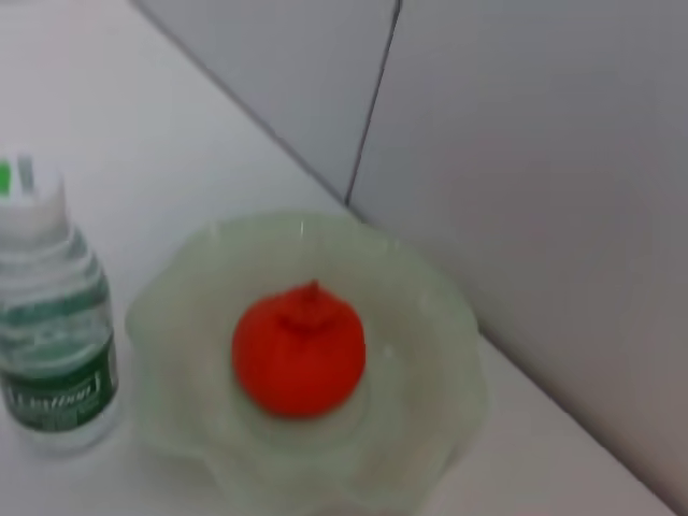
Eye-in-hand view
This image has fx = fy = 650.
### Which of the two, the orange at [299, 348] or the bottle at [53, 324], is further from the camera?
the orange

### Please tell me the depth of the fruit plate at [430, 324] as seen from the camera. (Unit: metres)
approx. 0.448 metres

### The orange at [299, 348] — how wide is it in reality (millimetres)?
approx. 86 millimetres

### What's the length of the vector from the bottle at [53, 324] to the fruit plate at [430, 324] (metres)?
approx. 0.242 metres

